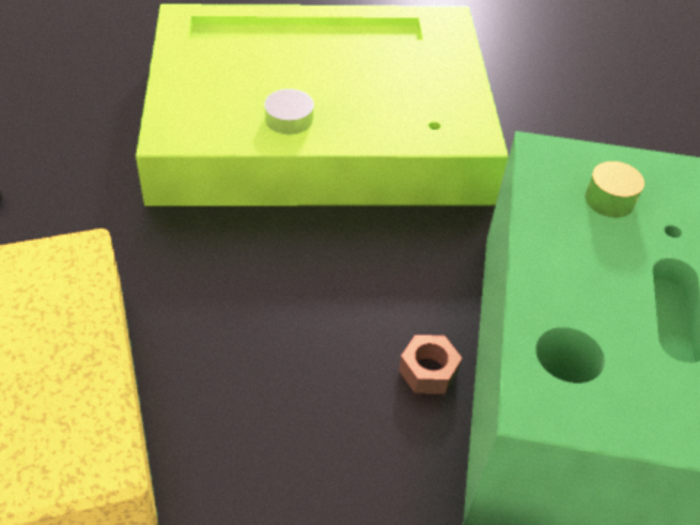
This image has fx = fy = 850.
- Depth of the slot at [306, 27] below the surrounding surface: 0.004 m
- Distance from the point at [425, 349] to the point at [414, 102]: 0.101 m
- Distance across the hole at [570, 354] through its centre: 0.017 m
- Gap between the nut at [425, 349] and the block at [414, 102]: 0.066 m
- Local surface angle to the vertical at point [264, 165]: 0°
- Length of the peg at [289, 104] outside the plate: 0.007 m
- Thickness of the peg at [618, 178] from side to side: 0.014 m
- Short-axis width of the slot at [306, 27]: 0.016 m
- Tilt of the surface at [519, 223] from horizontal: 1°
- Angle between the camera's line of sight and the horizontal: 49°
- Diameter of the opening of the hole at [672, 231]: 0.005 m
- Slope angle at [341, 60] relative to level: 0°
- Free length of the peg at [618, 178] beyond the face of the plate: 0.009 m
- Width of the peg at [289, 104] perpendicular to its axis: 0.018 m
